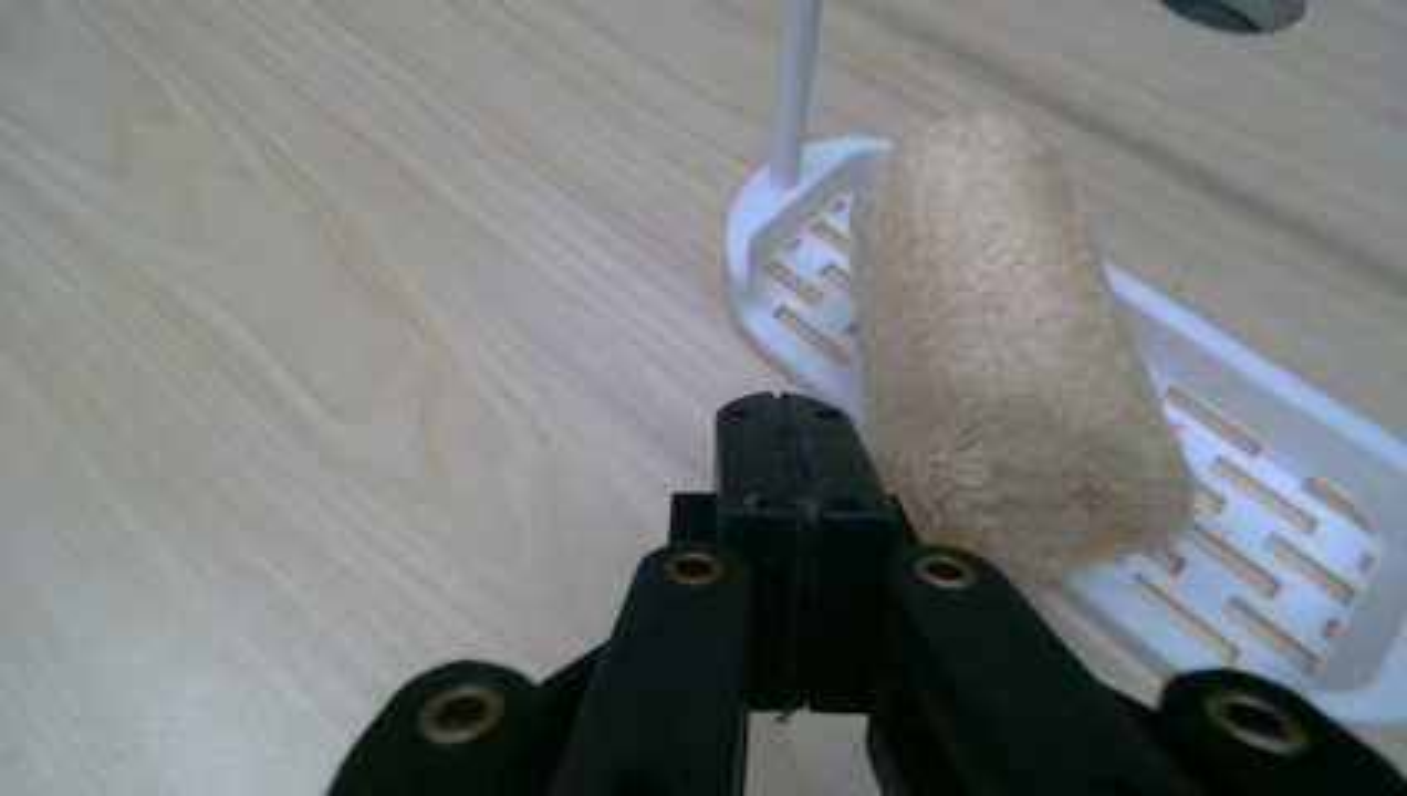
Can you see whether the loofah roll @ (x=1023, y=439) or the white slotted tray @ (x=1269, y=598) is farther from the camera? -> The white slotted tray
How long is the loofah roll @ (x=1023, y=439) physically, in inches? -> Around 3.4 in
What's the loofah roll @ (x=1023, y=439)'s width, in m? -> Around 0.044 m
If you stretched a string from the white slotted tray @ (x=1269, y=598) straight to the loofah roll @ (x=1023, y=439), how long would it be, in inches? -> Around 2.9 in
